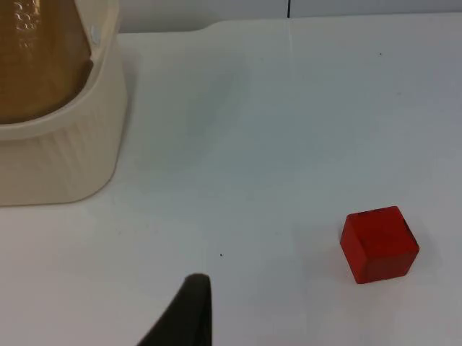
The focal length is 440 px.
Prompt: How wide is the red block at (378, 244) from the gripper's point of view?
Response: I'd say 0.067 metres.

